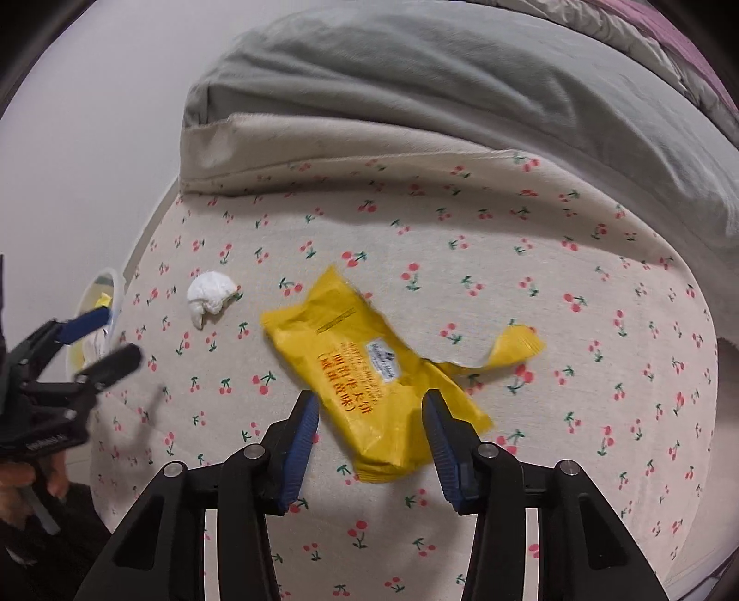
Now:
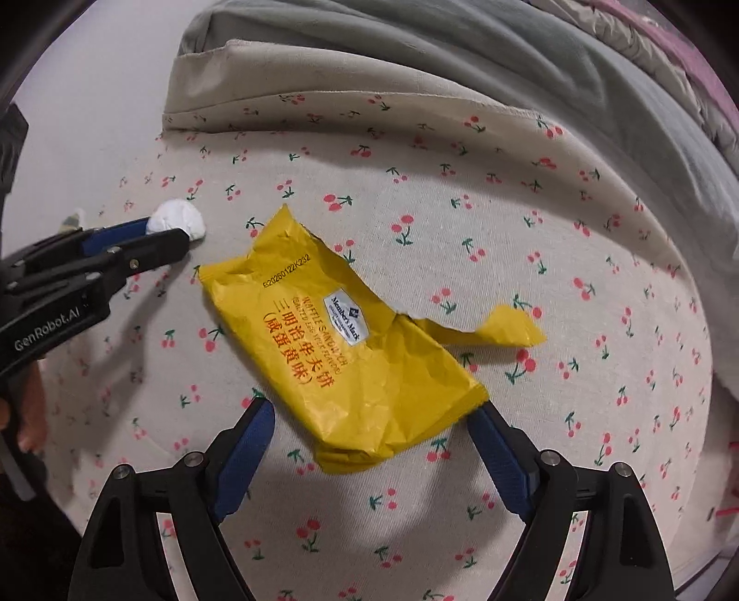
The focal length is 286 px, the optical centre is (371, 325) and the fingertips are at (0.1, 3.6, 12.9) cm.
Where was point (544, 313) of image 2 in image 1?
[538, 331]
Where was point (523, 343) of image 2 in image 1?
[521, 359]
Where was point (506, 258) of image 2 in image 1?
[502, 288]
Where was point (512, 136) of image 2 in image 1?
[494, 176]
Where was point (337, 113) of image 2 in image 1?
[340, 174]
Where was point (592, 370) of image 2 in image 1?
[587, 373]
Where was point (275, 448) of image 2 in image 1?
[327, 465]
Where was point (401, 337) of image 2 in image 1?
[426, 377]
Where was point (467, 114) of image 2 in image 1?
[452, 165]
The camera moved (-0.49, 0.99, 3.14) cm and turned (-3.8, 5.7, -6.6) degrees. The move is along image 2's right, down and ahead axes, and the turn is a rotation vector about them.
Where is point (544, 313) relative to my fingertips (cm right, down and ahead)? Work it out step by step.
Same point in image 1: (538, 331)
Lens distortion: large, but it has little effect on this depth
With the camera's turn undone = (538, 331) rotated by (3.8, -5.7, 6.6) degrees = (501, 329)
Parallax in x = 501 - 544 = -43 px
Pixels from centre = 501 - 371 = 130 px
Depth = (focal length · move right - pixels from centre · move ahead) / parallax = (286 · (-0.49) - 130 · 3.14) / (-43) = (-140.14 - 408.2) / (-43) = -548.34 / (-43) = 12.8 cm
Right of the camera ≈ 9.0 cm
Down from the camera ≈ -0.6 cm
Offset = (right, down, depth) - fingertips = (9.0, -0.6, 12.8) - (0.1, 3.6, 12.9) = (8.9, -4.2, -0.1) cm
Between the fingers? no
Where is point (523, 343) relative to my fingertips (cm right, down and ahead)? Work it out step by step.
Same point in image 1: (521, 359)
Lens distortion: large, but it has little effect on this depth
With the camera's turn undone = (521, 359) rotated by (3.8, -5.7, 6.6) degrees = (482, 353)
Parallax in x = 482 - 523 = -41 px
Pixels from centre = 482 - 371 = 111 px
Depth = (focal length · move right - pixels from centre · move ahead) / parallax = (286 · (-0.49) - 111 · 3.14) / (-41) = (-140.14 - 348.54) / (-41) = -488.68 / (-41) = 11.9 cm
Right of the camera ≈ 7.1 cm
Down from the camera ≈ 0.8 cm
Offset = (right, down, depth) - fingertips = (7.1, 0.8, 11.9) - (0.1, 3.6, 12.9) = (7.0, -2.8, -1.0) cm
Between the fingers? no
